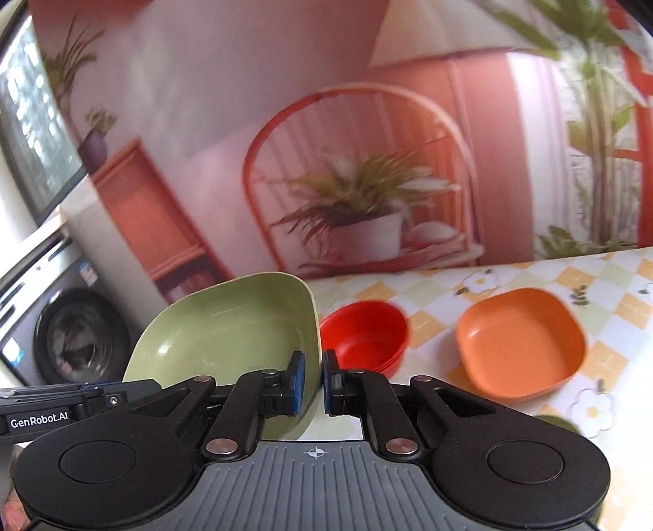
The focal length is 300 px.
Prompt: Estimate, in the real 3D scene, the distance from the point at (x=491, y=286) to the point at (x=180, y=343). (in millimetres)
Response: Approx. 406 mm

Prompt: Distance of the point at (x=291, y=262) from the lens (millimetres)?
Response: Approx. 655 mm

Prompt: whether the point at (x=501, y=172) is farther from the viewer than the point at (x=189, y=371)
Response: Yes

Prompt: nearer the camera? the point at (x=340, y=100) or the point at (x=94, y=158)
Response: The point at (x=340, y=100)

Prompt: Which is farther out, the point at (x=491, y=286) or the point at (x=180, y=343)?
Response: The point at (x=491, y=286)

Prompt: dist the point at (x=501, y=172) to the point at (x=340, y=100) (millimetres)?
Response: Approx. 298 mm

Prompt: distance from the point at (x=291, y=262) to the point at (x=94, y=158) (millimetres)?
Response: Approx. 517 mm

